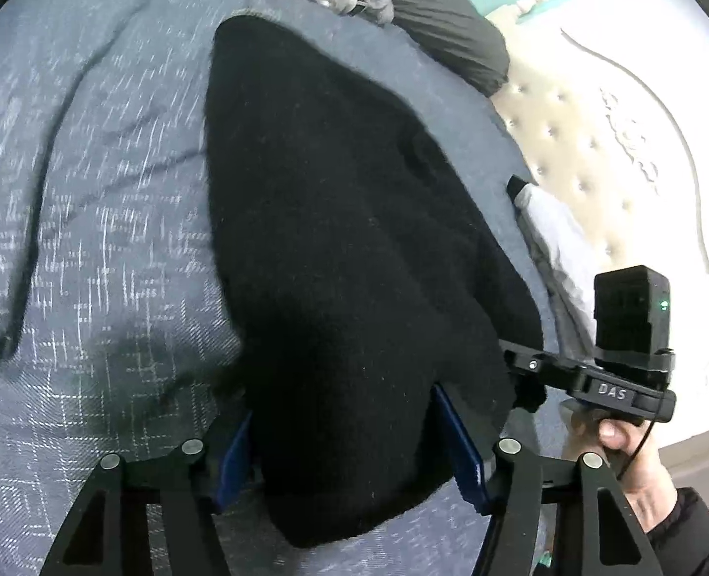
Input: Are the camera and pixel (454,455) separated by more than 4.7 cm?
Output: Yes.
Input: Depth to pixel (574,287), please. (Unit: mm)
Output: 407 mm.
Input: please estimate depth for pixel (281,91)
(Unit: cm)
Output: 14.5 cm.
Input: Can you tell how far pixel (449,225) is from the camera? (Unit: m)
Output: 0.183 m.
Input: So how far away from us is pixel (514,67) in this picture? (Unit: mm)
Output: 717 mm.
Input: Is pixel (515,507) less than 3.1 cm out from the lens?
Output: No.
